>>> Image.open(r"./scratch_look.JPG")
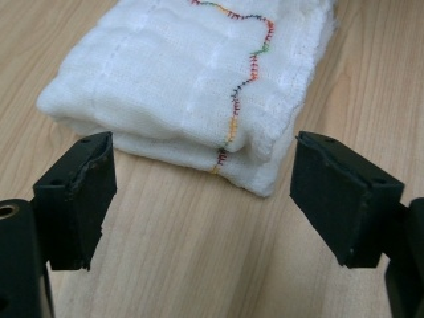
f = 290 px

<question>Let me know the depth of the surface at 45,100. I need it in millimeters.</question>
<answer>about 146 mm</answer>
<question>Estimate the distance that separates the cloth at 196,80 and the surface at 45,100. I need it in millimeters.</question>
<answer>about 82 mm</answer>
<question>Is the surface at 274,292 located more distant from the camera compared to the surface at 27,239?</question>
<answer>yes</answer>
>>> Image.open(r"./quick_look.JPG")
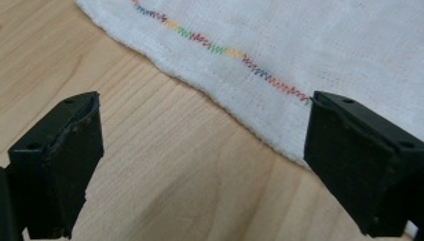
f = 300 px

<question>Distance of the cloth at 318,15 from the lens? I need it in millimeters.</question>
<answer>about 177 mm</answer>
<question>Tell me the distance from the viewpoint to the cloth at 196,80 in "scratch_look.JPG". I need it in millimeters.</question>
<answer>about 147 mm</answer>
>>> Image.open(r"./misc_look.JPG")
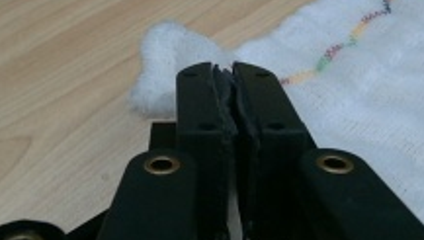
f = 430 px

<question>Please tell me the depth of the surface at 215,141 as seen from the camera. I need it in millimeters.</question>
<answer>about 83 mm</answer>
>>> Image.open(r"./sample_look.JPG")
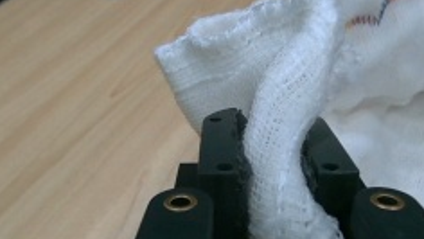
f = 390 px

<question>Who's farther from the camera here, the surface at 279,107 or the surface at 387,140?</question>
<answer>the surface at 387,140</answer>
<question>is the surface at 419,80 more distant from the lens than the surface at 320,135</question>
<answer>yes</answer>
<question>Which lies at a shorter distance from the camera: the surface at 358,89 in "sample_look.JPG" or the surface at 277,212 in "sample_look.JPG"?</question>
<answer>the surface at 277,212 in "sample_look.JPG"</answer>
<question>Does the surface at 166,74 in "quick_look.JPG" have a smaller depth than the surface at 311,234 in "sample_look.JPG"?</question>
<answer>no</answer>
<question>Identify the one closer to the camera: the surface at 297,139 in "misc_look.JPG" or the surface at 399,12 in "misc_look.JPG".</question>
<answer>the surface at 297,139 in "misc_look.JPG"</answer>
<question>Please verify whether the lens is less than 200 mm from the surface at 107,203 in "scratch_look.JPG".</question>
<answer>yes</answer>
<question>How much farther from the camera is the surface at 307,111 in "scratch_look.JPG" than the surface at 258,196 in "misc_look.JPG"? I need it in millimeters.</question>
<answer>81 mm</answer>
